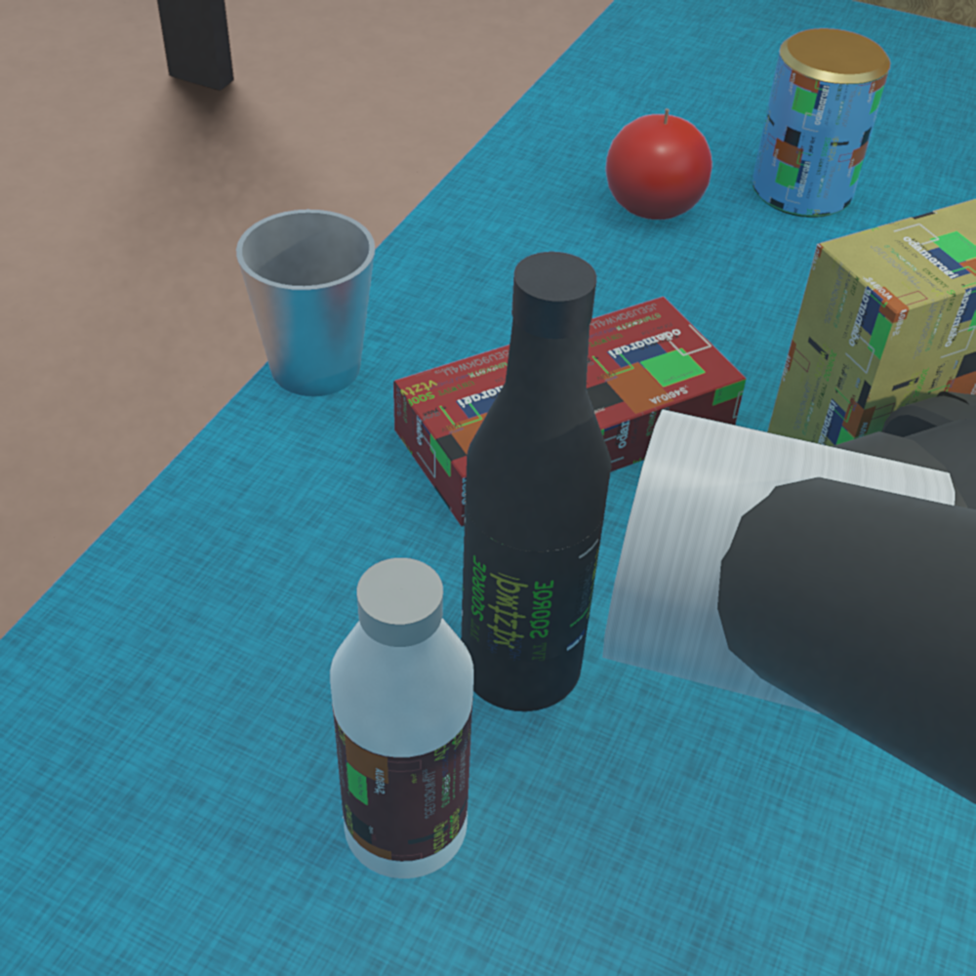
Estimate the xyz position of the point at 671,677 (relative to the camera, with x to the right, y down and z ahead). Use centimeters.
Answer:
(9.0, 9.3, 61.1)

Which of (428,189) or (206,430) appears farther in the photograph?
(428,189)

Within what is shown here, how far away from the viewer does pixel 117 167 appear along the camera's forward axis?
8.469ft

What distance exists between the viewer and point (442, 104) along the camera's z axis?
280.7cm

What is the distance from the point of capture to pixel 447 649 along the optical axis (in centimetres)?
45.5

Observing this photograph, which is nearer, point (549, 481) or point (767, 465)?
point (767, 465)

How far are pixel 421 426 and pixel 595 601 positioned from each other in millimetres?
136

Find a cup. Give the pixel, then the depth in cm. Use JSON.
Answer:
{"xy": [309, 317], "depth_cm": 69.3}

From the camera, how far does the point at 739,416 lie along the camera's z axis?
0.75 metres

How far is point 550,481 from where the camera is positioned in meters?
0.49

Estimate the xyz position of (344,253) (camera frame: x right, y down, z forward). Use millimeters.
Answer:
(-85, -138, 737)

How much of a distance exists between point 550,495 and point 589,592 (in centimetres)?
7.9

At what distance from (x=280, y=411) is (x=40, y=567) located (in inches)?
48.17

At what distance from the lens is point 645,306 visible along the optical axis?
0.75m

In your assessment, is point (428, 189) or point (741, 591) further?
point (428, 189)

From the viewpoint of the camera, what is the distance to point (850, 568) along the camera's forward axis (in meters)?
0.37

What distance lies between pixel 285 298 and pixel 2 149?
221.6cm

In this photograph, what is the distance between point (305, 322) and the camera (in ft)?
2.28

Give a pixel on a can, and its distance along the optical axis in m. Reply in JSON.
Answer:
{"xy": [819, 121], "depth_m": 0.842}
